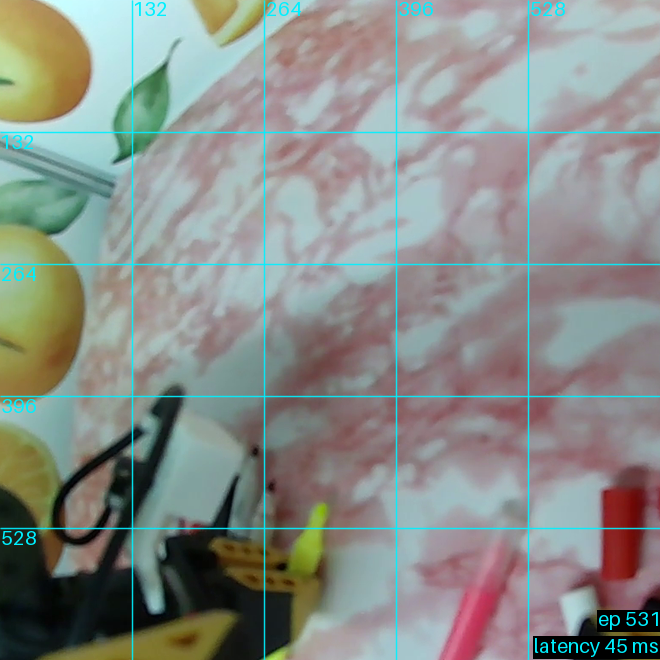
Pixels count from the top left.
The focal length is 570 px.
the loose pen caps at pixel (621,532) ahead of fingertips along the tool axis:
9.7 centimeters
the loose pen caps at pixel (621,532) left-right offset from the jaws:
right: 7.8 centimeters
